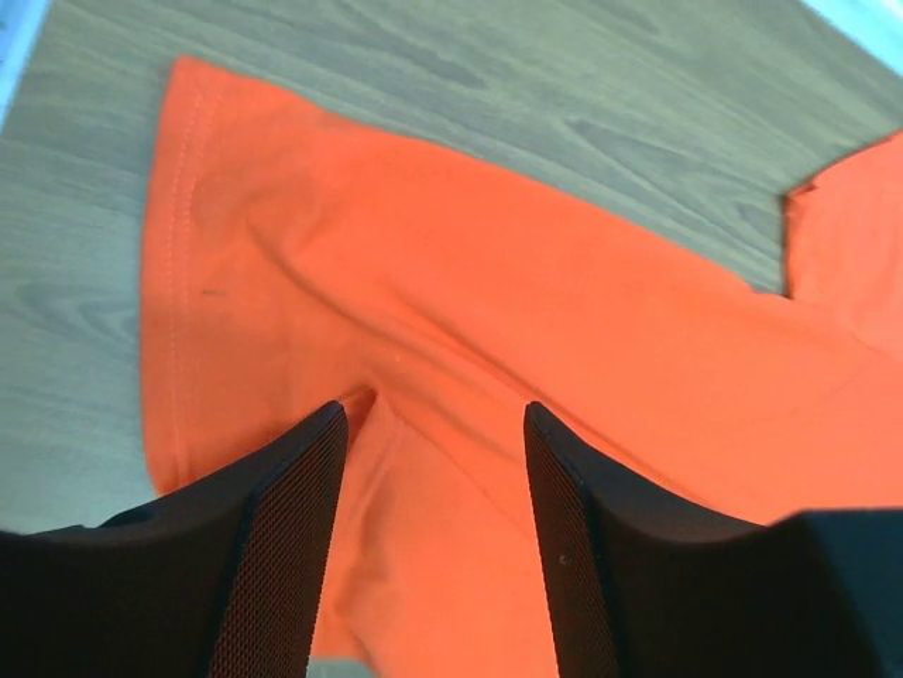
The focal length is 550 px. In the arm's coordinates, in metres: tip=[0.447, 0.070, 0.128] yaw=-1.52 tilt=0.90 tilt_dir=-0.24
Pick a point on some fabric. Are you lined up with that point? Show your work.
Fabric: pixel (392, 276)
Where the gripper would land if it went straight down: (359, 371)
Error right in the image: about 0.017 m
Error up in the image: about 0.046 m
Image right, in the arm's axes = (cos(yaw), sin(yaw)) = (cos(-1.52), sin(-1.52)) = (0.051, -0.999)
Image up, in the arm's axes = (-sin(yaw), cos(yaw)) = (0.999, 0.051)
Move = error right * image right + error up * image up = 0.017 * (0.051, -0.999) + 0.046 * (0.999, 0.051) = (0.047, -0.015) m
Goal = tip + move = (0.447, 0.070) + (0.047, -0.015) = (0.494, 0.055) m
Length of the move = sqrt(0.047^2 + (-0.015)^2) = 0.049 m
Lined up (within 0.02 m)? 0.049 >= 0.02, so no
